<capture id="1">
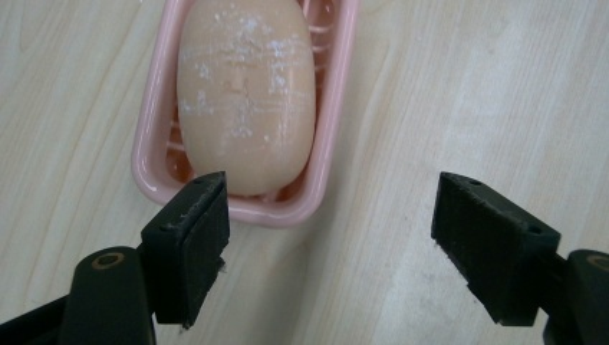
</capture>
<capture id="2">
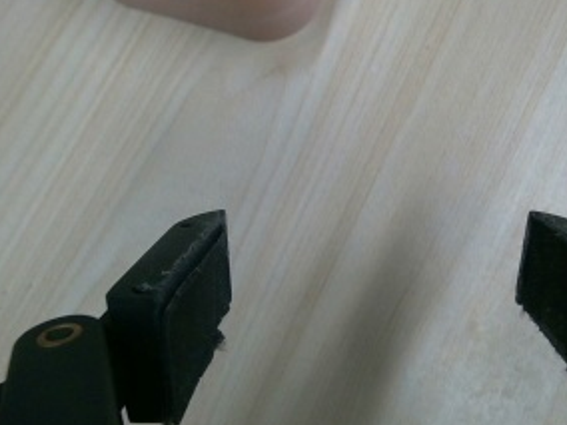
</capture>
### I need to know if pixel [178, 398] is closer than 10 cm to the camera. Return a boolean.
True

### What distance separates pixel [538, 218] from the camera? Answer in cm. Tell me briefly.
About 8.6 cm.

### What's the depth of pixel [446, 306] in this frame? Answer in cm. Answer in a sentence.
I'd say 14.0 cm.

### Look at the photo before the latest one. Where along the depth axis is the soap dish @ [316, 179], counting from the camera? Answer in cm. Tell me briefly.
Depth: 12.8 cm.

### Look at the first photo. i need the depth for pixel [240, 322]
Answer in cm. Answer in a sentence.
I'd estimate 16.1 cm.

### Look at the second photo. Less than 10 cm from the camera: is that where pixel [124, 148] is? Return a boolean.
False

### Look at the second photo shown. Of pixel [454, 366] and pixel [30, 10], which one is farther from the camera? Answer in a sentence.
My answer is pixel [30, 10].

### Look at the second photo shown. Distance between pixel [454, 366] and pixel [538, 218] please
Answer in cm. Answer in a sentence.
I get 7.1 cm.

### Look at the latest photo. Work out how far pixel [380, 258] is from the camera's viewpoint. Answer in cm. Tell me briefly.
Roughly 14.5 cm.

